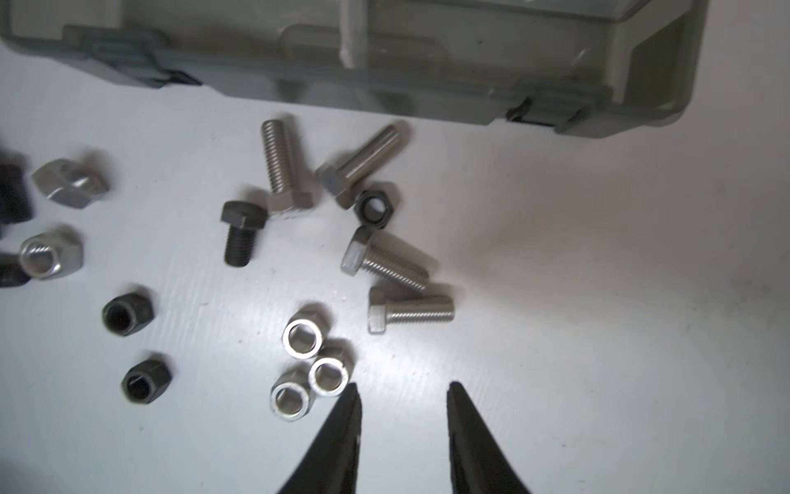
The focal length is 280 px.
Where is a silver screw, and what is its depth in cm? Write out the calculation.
Location: (432, 309)
Edge pixels: (368, 310), (454, 313)
Size in pixels = √((454 - 368)² + (313 - 310)²) = 86 px
True size ≈ 4.9 cm
Distance from the camera = focal length × true size / size in pixels = 280 × 4.9 / 86 = 16.0 cm
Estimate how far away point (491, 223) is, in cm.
16.9
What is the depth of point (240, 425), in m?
0.180
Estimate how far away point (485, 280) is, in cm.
17.2
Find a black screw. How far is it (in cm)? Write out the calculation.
Location: (245, 217)
Edge pixels: (228, 264), (248, 202)
Size in pixels = √((248 - 228)² + (264 - 202)²) = 65 px
True size ≈ 3.5 cm
Distance from the camera = focal length × true size / size in pixels = 280 × 3.5 / 65 = 15.1 cm
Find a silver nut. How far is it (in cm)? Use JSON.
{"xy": [72, 184], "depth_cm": 15.7}
